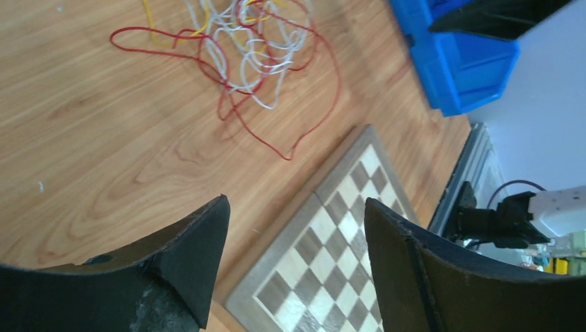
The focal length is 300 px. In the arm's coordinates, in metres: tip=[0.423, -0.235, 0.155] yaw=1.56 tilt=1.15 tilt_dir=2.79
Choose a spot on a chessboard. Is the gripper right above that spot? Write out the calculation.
Chessboard: at (298, 288)
Where the gripper would land: (193, 206)
Gap right in the image ≈ 0.106 m
Gap up in the image ≈ -0.081 m
Image right, in the arm's axes = (cos(yaw), sin(yaw)) = (cos(1.56), sin(1.56)) = (0.011, 1.000)
Image up, in the arm's axes = (-sin(yaw), cos(yaw)) = (-1.000, 0.011)
Move = gap right · image right + gap up · image up = 0.106 · (0.011, 1.000) + (-0.081) · (-1.000, 0.011) = (0.082, 0.105) m
New position = tip + move = (0.423, -0.235) + (0.082, 0.105) = (0.505, -0.130) m
Distance to move = √(0.082² + 0.105²) = 0.133 m
Lined up (within 0.02 m)? 0.133 ≥ 0.02, so no
